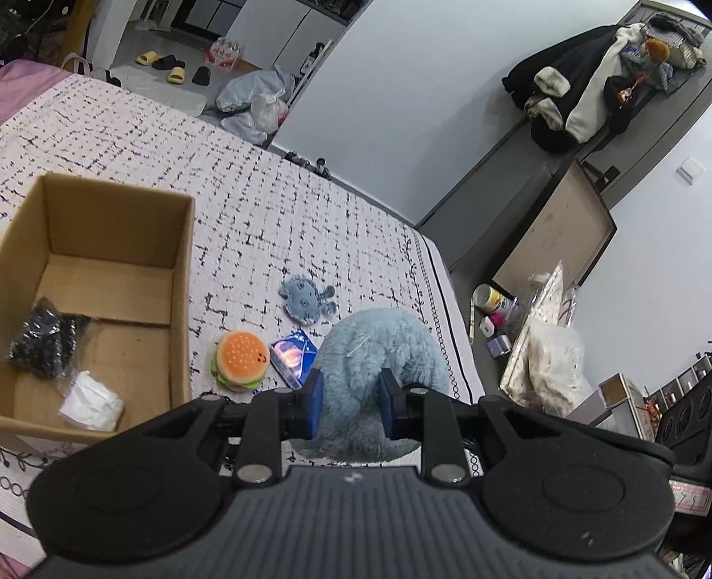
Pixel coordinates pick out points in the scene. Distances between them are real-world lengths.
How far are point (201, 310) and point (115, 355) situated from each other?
10.9 cm

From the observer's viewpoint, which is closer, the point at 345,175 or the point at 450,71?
the point at 450,71

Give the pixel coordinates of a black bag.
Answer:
(42,341)

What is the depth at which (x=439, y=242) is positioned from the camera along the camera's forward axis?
158.2cm

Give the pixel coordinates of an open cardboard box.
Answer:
(178, 276)

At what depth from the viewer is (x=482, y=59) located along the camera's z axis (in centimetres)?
111.2

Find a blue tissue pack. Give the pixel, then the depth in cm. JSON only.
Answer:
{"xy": [294, 359], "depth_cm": 32.7}

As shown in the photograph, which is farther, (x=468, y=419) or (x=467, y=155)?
(x=467, y=155)

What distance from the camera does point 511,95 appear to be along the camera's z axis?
3.935ft

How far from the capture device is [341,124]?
4.581 feet

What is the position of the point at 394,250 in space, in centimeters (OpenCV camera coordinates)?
(8.1, -8.9, 63.1)

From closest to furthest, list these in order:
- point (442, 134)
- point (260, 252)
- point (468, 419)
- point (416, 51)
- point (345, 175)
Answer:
1. point (468, 419)
2. point (260, 252)
3. point (416, 51)
4. point (442, 134)
5. point (345, 175)

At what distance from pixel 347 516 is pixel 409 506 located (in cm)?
1.1

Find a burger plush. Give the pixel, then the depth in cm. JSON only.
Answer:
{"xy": [240, 359], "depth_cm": 27.6}

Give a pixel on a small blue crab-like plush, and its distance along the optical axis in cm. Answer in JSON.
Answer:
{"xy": [305, 301], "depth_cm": 39.4}

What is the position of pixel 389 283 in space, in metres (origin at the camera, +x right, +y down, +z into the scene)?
(0.063, -0.022, 0.553)

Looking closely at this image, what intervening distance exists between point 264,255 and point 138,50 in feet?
7.530

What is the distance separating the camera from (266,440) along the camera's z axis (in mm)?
72

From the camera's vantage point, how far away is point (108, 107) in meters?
0.396

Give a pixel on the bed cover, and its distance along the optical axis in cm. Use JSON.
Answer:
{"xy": [267, 201], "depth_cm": 50.1}

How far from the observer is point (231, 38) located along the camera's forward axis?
1848 millimetres

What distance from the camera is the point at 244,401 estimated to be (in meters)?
0.281

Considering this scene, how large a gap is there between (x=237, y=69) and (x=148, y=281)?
98.63 inches
